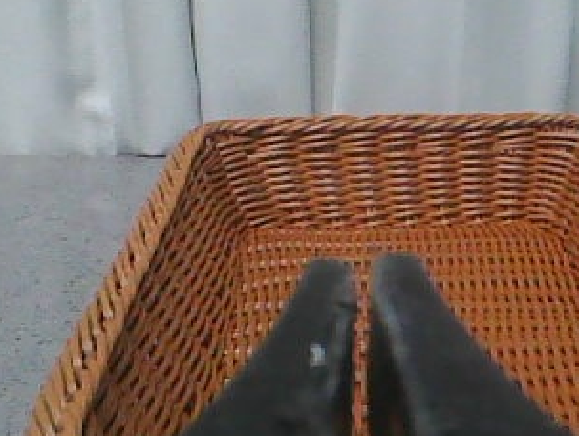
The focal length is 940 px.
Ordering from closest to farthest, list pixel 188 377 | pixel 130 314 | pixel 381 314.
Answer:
pixel 381 314 < pixel 130 314 < pixel 188 377

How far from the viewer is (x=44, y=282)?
498 millimetres

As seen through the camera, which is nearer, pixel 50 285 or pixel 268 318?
pixel 268 318

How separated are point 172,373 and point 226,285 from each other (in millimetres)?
98

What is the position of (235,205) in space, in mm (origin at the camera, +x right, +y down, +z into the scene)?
(-29, -7, 518)

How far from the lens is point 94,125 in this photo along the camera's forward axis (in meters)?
0.687

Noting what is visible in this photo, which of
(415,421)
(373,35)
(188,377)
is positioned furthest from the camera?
(373,35)

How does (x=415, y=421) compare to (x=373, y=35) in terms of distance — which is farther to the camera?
(x=373, y=35)

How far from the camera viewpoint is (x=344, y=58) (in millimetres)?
652

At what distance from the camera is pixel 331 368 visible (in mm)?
85

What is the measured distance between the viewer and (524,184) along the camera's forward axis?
0.524 metres

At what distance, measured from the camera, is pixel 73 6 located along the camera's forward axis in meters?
0.655

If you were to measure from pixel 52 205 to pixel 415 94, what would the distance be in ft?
0.836

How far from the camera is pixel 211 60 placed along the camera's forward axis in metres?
0.653

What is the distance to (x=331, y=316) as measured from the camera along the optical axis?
9.5 centimetres

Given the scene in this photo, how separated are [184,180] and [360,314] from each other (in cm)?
10.4

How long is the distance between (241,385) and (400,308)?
0.021 m

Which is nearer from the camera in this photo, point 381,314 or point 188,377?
point 381,314

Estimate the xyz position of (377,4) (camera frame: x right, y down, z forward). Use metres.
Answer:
(0.060, -0.146, 0.633)

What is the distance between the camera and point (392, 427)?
0.090 metres

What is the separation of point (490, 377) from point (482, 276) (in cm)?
38.6

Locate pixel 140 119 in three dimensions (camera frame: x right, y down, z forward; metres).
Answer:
(-0.106, -0.070, 0.677)

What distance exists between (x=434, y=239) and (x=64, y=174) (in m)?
0.280
